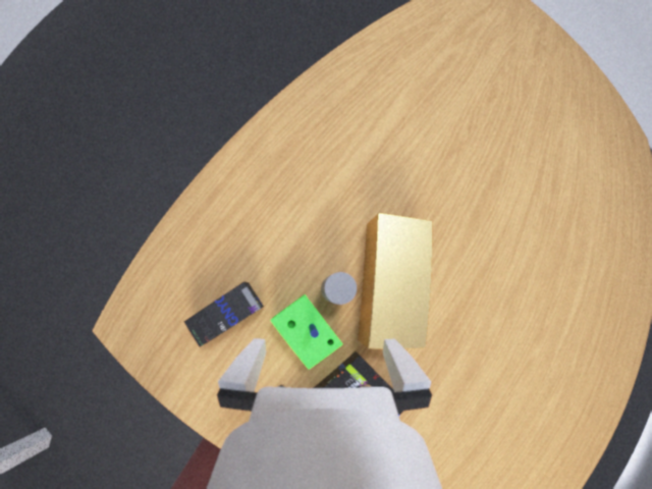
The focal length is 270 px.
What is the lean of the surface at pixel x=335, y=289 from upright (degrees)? 90°
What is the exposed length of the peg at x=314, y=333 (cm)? 4.3 centimeters
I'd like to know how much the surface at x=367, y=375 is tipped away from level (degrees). 0°
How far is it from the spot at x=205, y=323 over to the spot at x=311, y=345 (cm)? 11.4 centimeters
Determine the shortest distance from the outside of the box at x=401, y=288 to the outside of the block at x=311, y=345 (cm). 2.3 centimeters
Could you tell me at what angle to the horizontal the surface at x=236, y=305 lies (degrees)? 0°
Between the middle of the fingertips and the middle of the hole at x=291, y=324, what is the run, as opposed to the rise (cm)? 2.2 centimeters
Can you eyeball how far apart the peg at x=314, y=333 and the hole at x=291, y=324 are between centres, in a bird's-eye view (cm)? 2.1 centimeters
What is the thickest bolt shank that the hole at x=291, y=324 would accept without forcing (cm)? 0.9 centimeters
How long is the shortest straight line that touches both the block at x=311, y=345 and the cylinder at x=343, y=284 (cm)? 1.6 centimeters
